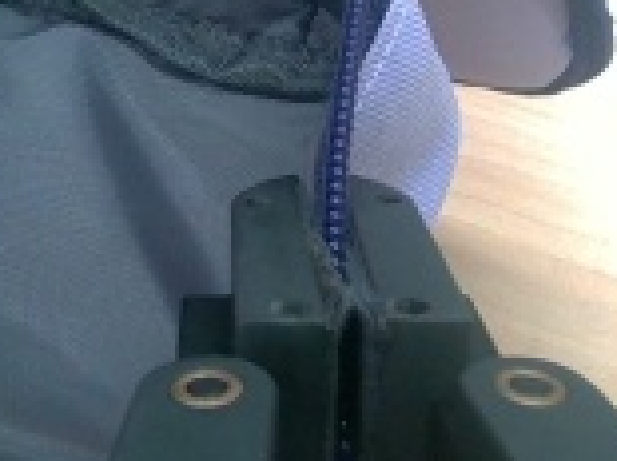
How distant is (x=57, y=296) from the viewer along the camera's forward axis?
0.108 m

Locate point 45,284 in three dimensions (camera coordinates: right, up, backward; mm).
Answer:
(-34, -7, -109)

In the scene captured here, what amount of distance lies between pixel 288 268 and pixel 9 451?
0.127 feet

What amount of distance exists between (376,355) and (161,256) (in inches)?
1.75

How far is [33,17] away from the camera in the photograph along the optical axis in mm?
155

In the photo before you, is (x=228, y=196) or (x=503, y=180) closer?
(x=228, y=196)

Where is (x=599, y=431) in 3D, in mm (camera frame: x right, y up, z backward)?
(21, -15, -67)

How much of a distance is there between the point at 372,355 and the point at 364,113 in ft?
0.133

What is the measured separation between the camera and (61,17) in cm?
15.5

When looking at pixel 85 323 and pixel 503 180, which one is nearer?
pixel 85 323

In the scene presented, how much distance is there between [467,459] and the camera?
0.230 feet

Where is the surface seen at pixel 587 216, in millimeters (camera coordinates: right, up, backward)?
(83, 4, -269)

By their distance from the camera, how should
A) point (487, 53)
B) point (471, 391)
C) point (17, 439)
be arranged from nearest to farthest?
point (471, 391), point (17, 439), point (487, 53)

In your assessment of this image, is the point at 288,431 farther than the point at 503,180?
No

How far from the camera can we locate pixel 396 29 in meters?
0.111

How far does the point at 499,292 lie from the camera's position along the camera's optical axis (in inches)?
9.80

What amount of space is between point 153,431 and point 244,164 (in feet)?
0.214

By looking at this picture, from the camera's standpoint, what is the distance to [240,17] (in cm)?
14.7

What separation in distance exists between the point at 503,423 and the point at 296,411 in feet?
0.062

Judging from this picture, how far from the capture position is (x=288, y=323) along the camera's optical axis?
7.6cm

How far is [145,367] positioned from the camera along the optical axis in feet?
0.332

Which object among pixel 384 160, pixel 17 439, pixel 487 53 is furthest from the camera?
pixel 487 53
